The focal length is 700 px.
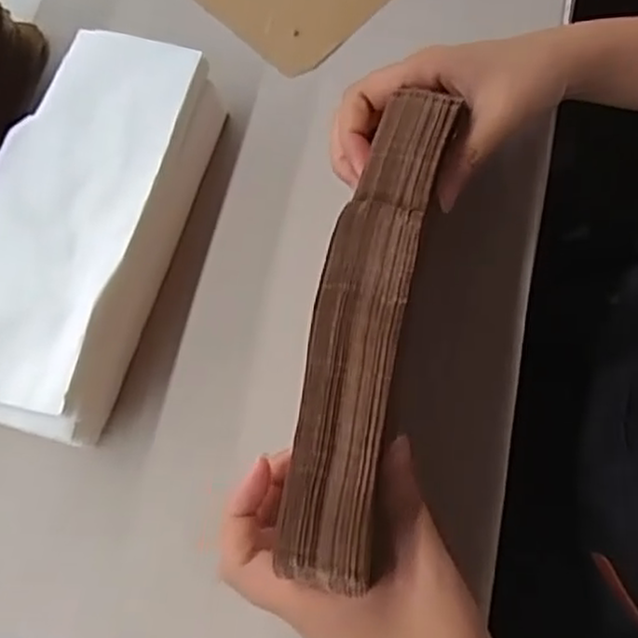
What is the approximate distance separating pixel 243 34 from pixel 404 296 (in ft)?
0.828

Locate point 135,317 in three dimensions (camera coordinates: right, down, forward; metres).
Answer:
(-0.096, -0.005, 0.400)

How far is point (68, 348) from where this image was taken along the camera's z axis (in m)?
0.383

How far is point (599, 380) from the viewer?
1.544ft

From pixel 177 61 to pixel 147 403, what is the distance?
196 mm

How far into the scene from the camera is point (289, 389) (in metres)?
0.420

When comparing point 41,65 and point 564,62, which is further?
point 41,65

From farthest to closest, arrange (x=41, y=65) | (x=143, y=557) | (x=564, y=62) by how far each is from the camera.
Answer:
(x=41, y=65) > (x=143, y=557) > (x=564, y=62)

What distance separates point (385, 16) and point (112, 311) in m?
0.248

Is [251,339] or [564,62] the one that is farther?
[251,339]

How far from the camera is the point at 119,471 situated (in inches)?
16.53

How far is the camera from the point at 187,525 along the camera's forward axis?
408 millimetres

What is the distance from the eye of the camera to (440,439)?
0.415m

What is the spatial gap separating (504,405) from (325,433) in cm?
15.5

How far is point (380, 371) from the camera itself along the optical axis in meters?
0.297

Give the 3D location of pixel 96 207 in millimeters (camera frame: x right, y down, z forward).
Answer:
(-121, -65, 405)

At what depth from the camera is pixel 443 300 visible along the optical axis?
1.366 ft

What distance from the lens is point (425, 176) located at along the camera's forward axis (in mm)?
322

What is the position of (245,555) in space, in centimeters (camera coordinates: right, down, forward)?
(-2.8, 9.5, 32.5)

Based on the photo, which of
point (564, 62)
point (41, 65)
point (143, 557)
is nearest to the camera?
point (564, 62)

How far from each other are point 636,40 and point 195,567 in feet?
1.228

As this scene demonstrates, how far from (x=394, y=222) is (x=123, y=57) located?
215 millimetres

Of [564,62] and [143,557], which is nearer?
[564,62]
